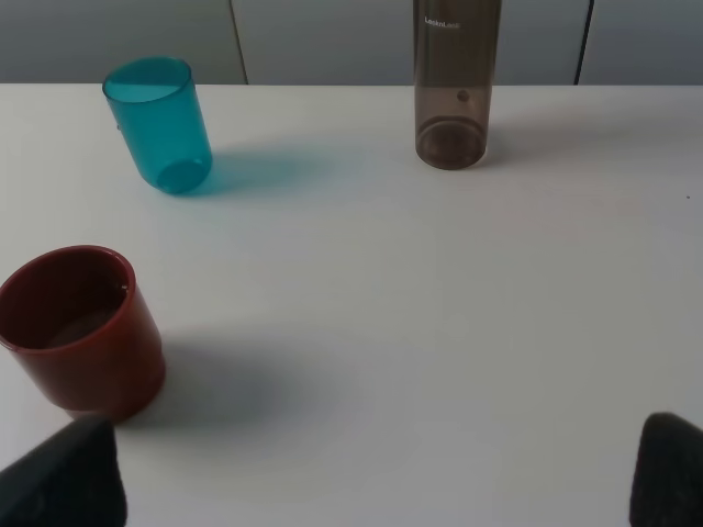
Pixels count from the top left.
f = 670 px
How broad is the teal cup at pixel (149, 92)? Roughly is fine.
6 cm
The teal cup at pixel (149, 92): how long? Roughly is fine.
11 cm
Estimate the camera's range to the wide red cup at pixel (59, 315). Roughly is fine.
42 cm
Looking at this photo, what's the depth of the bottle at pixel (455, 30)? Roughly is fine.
48 cm
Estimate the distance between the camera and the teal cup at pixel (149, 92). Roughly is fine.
55 cm
